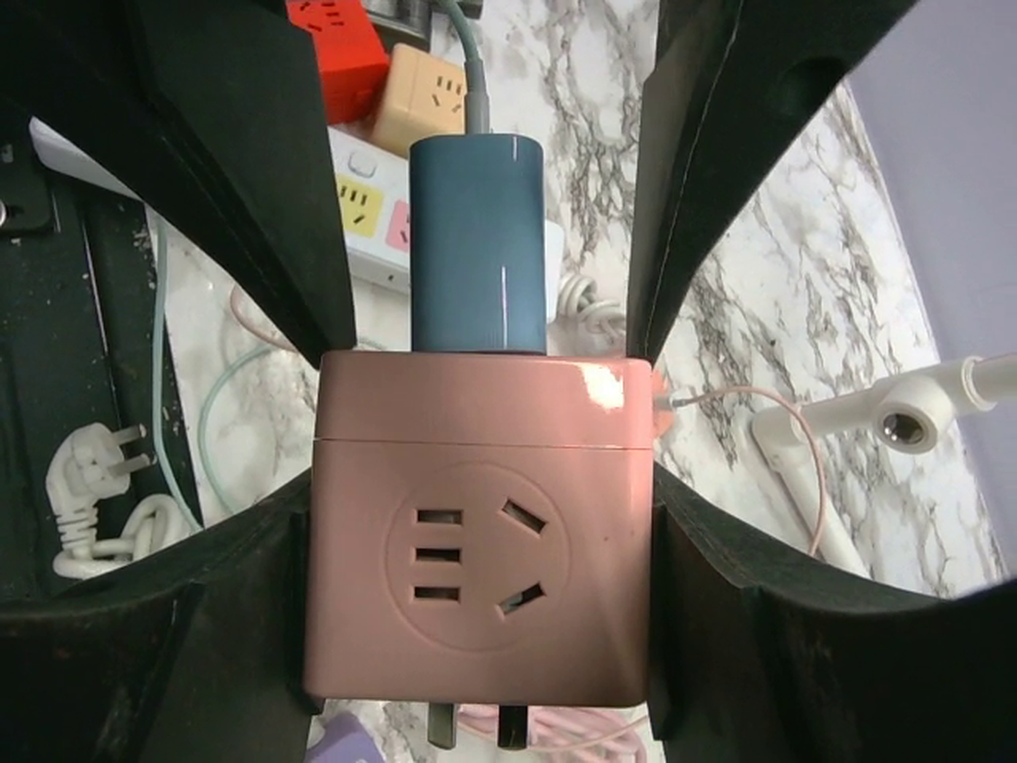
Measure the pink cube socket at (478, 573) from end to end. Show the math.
Physical size ≈ 5.6 cm
Edge pixels: (475, 701), (485, 355)
Size in the image = √((485 − 475)² + (701 − 355)²) = 346 px
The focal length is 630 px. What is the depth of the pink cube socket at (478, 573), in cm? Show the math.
Distance from the camera = focal length × physical size / size in the image = 630 × 5.6 / 346 = 10.2 cm
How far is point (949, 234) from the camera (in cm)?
64.4
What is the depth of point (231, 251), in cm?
10.8
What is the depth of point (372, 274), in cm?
38.2
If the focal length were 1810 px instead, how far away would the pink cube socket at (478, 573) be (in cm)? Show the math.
Distance from the camera = focal length × physical size / size in the image = 1810 × 5.6 / 346 = 29.3 cm
